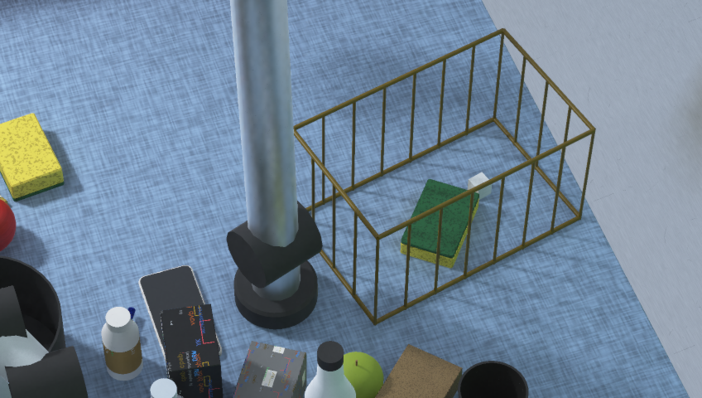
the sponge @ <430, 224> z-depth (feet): 8.8
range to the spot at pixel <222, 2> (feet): 9.7
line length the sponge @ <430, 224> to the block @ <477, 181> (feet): 0.3
